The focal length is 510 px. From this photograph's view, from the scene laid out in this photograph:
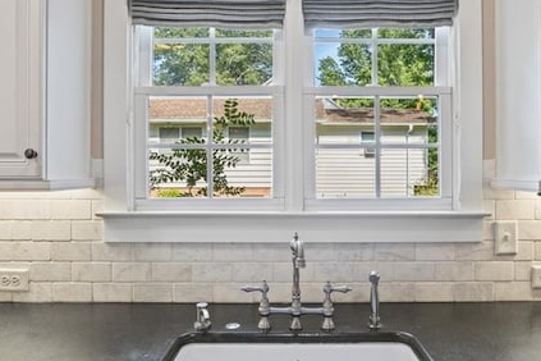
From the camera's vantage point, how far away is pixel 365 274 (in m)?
2.01

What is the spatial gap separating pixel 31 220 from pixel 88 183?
0.98 ft

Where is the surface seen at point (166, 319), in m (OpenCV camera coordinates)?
(-0.36, 0.48, 1.84)

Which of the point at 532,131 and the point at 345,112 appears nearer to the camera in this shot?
the point at 532,131

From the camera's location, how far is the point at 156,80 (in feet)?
6.83

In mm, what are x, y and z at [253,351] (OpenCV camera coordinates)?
(-52, 547, 1686)

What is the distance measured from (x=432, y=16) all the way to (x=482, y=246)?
0.92m

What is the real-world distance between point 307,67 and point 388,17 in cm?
37

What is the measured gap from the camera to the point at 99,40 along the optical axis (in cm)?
201

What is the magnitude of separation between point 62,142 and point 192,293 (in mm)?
742

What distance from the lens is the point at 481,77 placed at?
6.45 feet

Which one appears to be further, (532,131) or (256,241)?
(256,241)

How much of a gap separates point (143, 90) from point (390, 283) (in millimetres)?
1236

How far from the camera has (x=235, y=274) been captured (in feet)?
6.64

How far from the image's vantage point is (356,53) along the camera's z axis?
6.74 ft

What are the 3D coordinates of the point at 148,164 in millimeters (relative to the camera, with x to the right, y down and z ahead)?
(-489, -66, 2091)

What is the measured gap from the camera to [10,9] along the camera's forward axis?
1.63m

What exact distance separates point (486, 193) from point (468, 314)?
1.53 feet

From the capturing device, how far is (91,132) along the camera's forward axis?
6.65 ft

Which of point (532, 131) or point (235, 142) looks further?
point (235, 142)

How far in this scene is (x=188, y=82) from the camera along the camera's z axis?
2.08 meters
